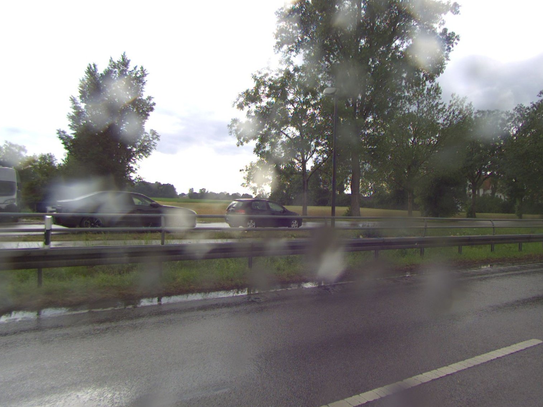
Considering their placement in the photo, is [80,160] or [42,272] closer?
[42,272]

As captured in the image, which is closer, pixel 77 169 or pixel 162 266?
pixel 162 266

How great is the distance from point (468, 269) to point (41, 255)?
366 inches

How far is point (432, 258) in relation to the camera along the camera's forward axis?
10172 mm

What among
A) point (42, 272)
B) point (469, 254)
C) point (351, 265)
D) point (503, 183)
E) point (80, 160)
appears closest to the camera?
point (42, 272)

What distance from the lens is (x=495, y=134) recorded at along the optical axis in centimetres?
4372

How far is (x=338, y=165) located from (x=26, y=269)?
29.1m

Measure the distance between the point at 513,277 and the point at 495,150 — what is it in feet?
131

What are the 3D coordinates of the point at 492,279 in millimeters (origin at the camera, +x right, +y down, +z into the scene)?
(4816, 1597, 7644)

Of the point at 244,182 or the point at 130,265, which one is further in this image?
the point at 244,182

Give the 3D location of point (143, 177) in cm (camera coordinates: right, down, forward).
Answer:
(-1132, -218, 3121)

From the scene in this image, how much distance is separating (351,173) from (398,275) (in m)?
25.6

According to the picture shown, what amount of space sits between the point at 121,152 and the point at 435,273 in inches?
1055

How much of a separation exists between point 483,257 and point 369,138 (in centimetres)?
2237

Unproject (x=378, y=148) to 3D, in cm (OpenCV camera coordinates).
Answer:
(975, -482, 3217)

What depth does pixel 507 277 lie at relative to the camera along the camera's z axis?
785cm

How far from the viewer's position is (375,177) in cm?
3393

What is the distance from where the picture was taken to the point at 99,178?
30241 millimetres

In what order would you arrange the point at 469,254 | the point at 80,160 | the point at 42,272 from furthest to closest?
1. the point at 80,160
2. the point at 469,254
3. the point at 42,272

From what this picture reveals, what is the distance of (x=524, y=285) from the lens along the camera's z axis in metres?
7.08

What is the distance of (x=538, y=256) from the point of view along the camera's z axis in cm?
1297

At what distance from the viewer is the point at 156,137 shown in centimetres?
3230

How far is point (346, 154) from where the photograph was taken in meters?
32.2
